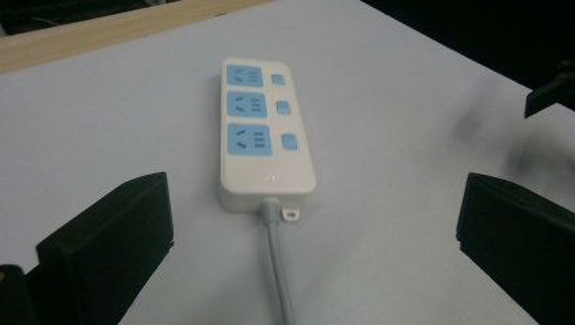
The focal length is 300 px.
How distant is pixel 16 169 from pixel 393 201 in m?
0.30

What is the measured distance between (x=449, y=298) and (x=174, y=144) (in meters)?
0.25

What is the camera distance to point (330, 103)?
13.20 inches

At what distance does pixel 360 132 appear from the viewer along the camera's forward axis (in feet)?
1.03

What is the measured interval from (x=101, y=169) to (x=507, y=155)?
0.42 metres

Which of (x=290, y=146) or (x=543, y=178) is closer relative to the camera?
(x=290, y=146)

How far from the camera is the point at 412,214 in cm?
26.1

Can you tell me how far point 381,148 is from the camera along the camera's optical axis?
307mm

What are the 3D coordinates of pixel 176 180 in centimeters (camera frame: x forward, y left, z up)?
(23.3, 8.8, -1.4)

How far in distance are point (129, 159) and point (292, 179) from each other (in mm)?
133

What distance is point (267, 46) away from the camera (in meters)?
0.38

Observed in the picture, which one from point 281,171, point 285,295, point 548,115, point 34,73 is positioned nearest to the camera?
point 285,295

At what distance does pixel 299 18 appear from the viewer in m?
0.45

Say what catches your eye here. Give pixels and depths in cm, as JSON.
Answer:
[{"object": "strip", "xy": [263, 133], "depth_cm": 24.4}]

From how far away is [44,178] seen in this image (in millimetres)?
213

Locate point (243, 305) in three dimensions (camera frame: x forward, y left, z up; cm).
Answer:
(18.8, 2.8, -9.1)

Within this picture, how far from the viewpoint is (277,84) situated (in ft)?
0.94

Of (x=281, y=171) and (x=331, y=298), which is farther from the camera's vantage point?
(x=281, y=171)
